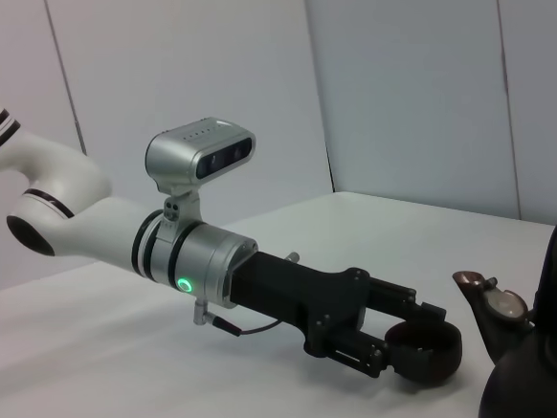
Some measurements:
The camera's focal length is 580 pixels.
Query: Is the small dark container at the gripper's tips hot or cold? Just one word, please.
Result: Unknown
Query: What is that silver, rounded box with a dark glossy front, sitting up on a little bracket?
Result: It's a camera.
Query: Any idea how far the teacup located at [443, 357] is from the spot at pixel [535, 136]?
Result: 15.0 inches
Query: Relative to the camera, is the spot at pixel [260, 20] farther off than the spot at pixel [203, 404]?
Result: yes
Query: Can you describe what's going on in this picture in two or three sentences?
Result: A white and silver robot arm reaches in from the left over a white surface, with its black gripper around a small dark, rounded cup or bowl. A silver camera is mounted on top of the arm, and a small green light glows on its side. Part of a dark object with a metallic end shows at the right, and plain pale panels stand behind.
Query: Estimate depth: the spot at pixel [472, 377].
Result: 15.7 inches
